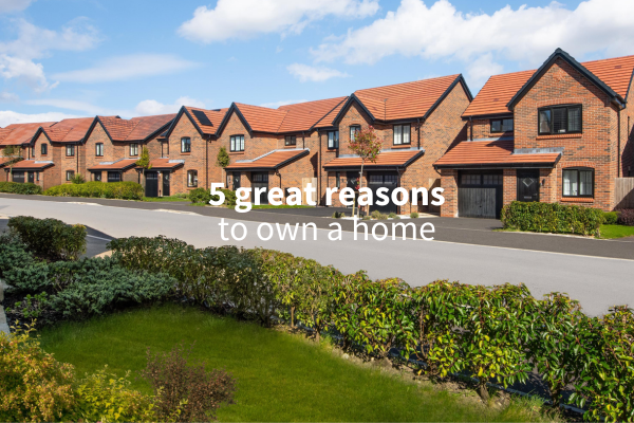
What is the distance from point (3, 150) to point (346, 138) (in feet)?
164

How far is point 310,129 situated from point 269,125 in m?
5.33

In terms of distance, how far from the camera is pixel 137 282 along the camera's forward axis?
775cm

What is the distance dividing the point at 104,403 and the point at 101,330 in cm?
364

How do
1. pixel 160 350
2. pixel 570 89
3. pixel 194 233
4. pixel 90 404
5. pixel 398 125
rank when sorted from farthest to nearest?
pixel 398 125, pixel 570 89, pixel 194 233, pixel 160 350, pixel 90 404

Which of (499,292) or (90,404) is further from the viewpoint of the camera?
(499,292)

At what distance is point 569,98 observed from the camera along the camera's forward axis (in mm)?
25922

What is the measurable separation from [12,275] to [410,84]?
33.9 metres

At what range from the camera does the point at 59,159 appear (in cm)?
6138

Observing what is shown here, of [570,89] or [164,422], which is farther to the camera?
[570,89]

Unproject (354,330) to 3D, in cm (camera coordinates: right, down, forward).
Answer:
(44, 139, 579)

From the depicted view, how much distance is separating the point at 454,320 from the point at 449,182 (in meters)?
25.6

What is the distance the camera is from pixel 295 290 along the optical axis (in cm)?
678

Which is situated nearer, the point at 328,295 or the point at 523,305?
the point at 523,305

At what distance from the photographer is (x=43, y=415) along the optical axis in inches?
127

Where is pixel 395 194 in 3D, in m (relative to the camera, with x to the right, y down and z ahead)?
(5.19, -1.15, 32.56)

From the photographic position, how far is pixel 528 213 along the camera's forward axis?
2025cm

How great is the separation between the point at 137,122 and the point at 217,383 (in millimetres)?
61157

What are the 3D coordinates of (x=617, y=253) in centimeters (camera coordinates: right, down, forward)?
(902, 125, 1482)

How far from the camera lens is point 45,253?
11914 millimetres

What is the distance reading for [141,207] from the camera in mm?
34031

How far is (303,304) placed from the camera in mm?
6652

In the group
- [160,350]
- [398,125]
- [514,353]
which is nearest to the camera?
[514,353]
